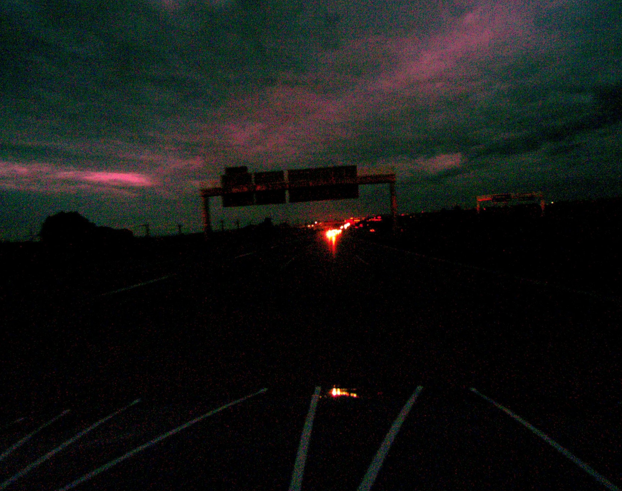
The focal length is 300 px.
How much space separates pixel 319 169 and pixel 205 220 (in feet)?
53.4

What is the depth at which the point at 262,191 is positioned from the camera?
39123 millimetres

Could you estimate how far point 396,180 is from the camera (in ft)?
121

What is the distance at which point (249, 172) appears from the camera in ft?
130

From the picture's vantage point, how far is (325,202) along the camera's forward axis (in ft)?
138

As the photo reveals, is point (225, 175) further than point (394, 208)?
Yes

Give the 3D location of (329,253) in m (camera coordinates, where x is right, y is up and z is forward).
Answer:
(1.37, -0.62, 22.34)

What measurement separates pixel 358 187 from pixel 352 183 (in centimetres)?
157

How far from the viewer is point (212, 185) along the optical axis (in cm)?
4001

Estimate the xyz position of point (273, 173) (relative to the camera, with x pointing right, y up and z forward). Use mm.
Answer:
(-4906, 9410, 39376)

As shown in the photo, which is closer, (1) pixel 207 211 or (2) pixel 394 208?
(2) pixel 394 208

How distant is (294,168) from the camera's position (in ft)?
128

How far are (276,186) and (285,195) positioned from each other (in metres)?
1.94

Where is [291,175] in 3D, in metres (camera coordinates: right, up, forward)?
(-2.60, 9.12, 39.04)

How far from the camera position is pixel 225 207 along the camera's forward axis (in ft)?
132

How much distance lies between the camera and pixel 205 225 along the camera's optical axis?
39.3 meters

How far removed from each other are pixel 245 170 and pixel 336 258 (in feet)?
85.3

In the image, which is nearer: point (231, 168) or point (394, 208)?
point (394, 208)

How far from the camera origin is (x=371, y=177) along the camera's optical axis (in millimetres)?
36874

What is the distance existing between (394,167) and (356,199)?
603 cm

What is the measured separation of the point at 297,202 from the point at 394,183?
12.5m
